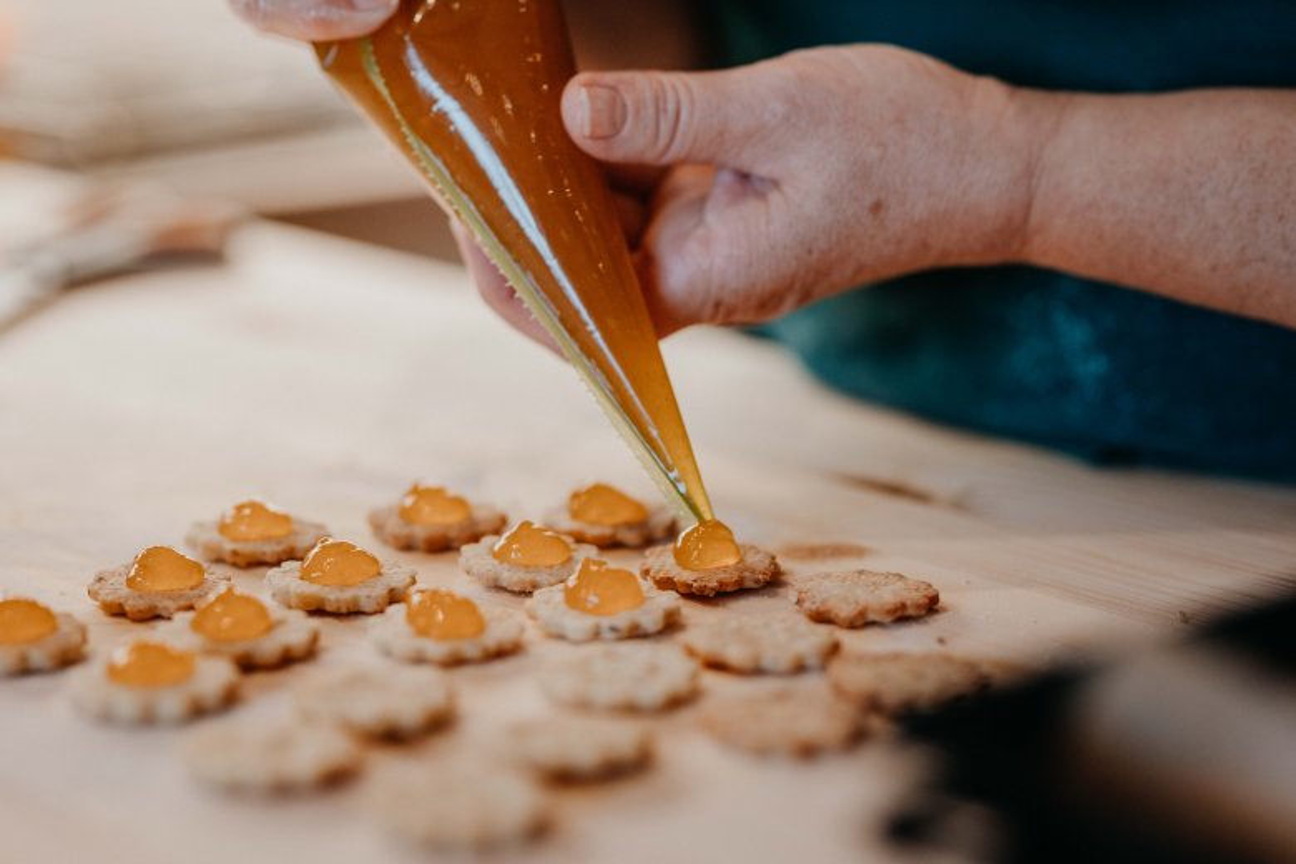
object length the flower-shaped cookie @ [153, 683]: 3.8 cm
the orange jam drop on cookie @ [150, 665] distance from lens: 50.7 cm
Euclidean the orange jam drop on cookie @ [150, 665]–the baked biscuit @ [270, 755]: 5.1 cm
